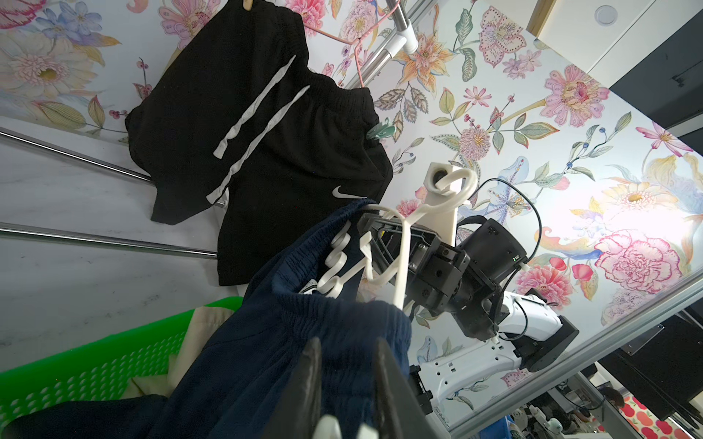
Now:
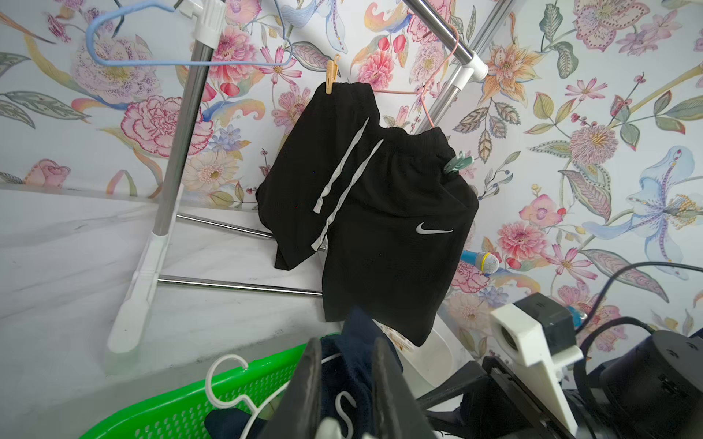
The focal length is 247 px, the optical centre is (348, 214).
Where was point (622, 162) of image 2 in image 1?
[490, 161]
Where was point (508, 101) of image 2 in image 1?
[421, 89]
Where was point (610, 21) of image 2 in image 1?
[502, 43]
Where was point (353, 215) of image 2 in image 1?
[265, 168]
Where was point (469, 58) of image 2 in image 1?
[405, 26]
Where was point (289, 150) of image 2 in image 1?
[183, 70]
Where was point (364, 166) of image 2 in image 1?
[284, 112]
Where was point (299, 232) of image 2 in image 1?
[190, 179]
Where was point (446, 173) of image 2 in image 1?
[369, 139]
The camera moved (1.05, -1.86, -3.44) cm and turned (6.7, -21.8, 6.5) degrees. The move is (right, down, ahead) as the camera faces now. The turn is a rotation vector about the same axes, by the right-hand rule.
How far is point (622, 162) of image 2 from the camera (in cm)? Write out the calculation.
In image 1: (490, 161)
Lens distortion: small
Corrected for the turn = (490, 161) rotated by (-6.7, 21.8, -6.5) degrees = (643, 149)
Disparity in x = 643 - 622 = 21 px
Pixels from centre = 643 - 348 = 295 px
Depth = (focal length · move right - pixels from centre · move ahead) / disparity = (247 · 1.05 - 295 · (-3.44)) / 21 = (259.35 - (-1014.8)) / 21 = 1274.15 / 21 = 60.7 cm
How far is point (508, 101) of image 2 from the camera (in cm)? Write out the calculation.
In image 1: (421, 89)
Lens distortion: small, but non-square pixels can throw off triangulation
Depth ≈ 78.8 cm
